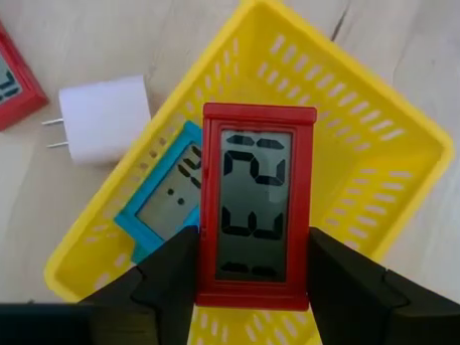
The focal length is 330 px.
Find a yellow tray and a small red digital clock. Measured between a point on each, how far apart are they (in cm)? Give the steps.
Yellow tray: at (270, 63), depth ≈ 16.7 cm
Small red digital clock: at (259, 136), depth ≈ 9.9 cm
Difference across the image ≈ 4.9 cm
Depth difference = 16.7 - 9.9 = 6.8 cm
Straight-line distance = sqrt(difference across the image^2 + depth difference^2) = sqrt(4.9^2 + 6.8^2) = 8.4 cm
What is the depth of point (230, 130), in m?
0.099
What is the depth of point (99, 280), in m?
0.149
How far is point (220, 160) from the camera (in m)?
0.099
